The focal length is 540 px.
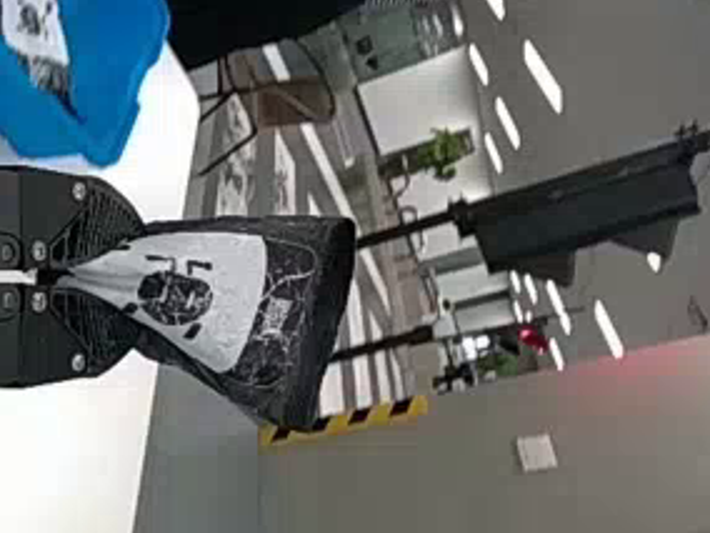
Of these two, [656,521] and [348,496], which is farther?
[348,496]

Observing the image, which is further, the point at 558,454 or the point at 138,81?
the point at 558,454

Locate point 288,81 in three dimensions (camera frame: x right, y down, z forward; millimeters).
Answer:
(-306, -839, 2449)

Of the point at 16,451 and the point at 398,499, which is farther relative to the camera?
the point at 398,499

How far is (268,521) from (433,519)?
2.243ft

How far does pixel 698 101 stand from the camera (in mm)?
3371

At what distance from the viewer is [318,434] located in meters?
2.40

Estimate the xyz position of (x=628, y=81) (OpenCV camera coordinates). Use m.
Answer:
(1.977, -1.347, 4.093)

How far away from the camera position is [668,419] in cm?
201.0

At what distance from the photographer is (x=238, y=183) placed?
3189 mm

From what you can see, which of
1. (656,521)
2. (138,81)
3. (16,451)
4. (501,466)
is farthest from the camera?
(501,466)

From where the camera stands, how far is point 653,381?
2.11 metres

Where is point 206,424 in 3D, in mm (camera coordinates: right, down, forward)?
(-582, 613, 2065)

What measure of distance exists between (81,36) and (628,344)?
20.580ft

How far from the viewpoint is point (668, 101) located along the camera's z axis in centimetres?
368.5

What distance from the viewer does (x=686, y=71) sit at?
341.2cm

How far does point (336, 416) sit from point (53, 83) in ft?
7.12

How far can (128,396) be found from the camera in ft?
1.58

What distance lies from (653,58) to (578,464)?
292.0cm

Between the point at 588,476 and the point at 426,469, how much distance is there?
58.0 cm

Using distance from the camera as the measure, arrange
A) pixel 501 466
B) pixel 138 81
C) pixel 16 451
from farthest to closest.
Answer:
pixel 501 466 → pixel 138 81 → pixel 16 451

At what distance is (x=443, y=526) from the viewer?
2002 mm

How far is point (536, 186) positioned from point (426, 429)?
3.478 ft
